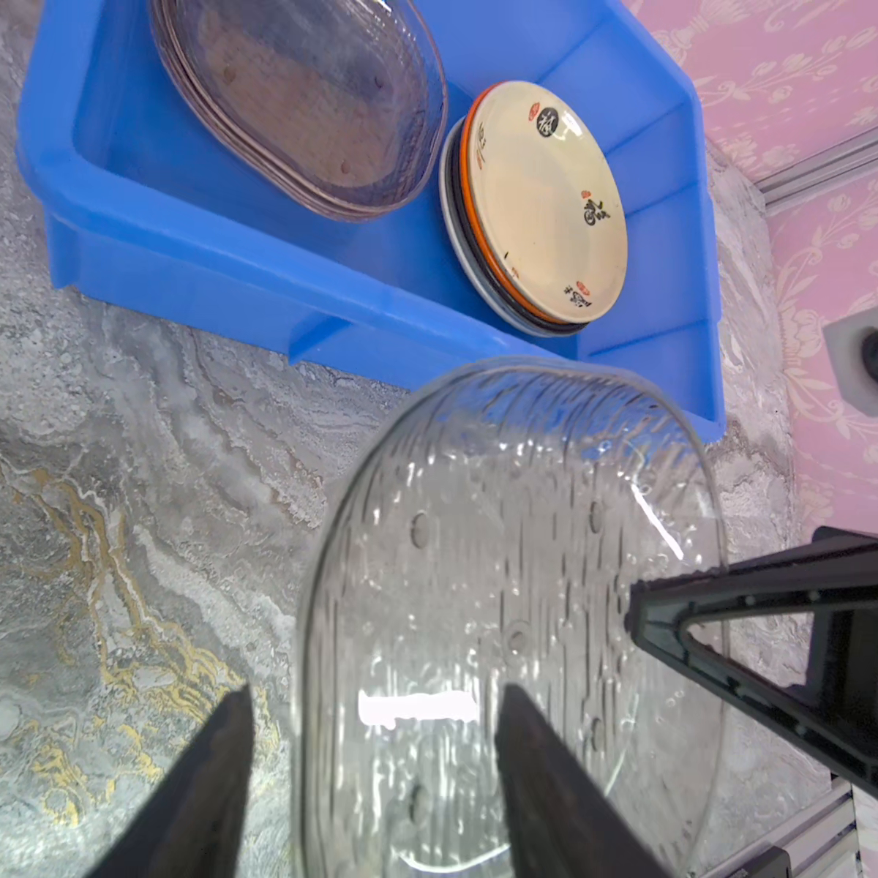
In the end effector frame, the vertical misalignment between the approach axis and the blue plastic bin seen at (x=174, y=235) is 2.8in up.
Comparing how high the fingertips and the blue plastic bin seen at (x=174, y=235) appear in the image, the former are lower.
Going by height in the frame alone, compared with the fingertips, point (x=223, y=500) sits higher.
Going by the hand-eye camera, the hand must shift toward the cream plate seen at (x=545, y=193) up.
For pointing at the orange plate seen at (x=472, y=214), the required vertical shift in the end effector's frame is up.
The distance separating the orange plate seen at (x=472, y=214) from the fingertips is 10.3in.
